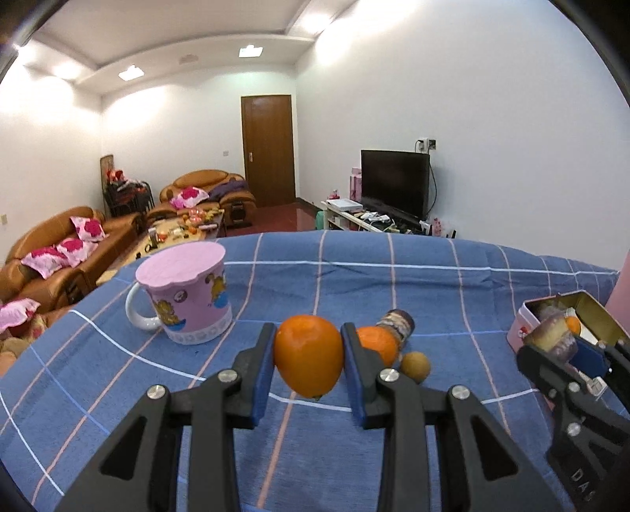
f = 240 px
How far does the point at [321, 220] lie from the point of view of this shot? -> It's 2572 millimeters away.
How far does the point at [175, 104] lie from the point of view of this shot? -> It's 2899 millimeters away.
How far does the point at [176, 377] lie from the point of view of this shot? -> It's 183 millimeters away.
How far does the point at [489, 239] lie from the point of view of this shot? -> It's 1084 millimeters away.
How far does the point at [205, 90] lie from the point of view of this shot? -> It's 2976 millimeters away.
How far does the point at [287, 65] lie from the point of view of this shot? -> It's 3210 millimeters away.
